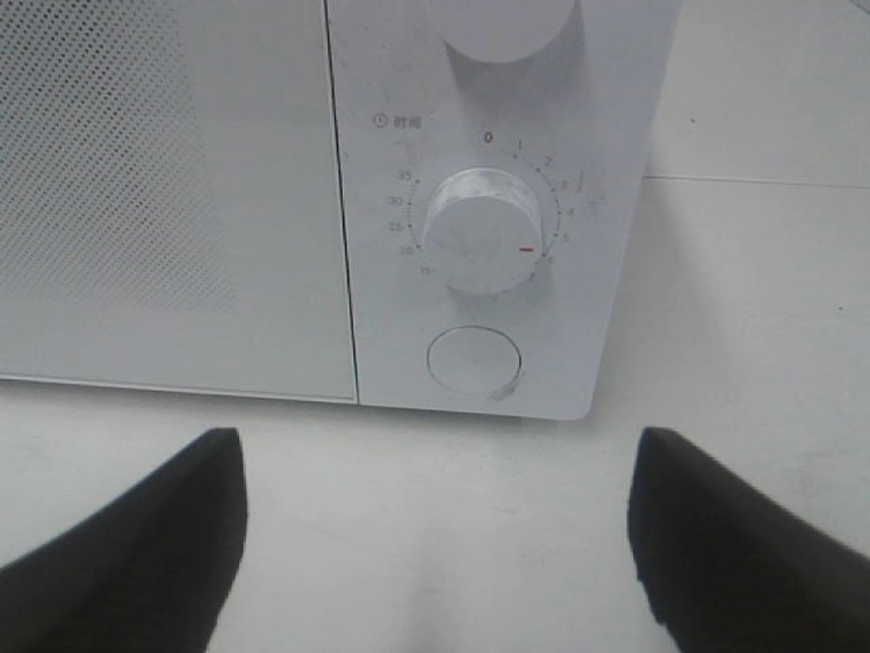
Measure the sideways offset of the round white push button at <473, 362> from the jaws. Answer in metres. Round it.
Probably 0.02 m right.

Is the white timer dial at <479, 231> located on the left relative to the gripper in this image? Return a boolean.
False

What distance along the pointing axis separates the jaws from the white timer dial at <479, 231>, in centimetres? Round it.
10 cm or so.

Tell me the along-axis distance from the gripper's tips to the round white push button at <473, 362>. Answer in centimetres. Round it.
Roughly 13 cm ahead of the tips.

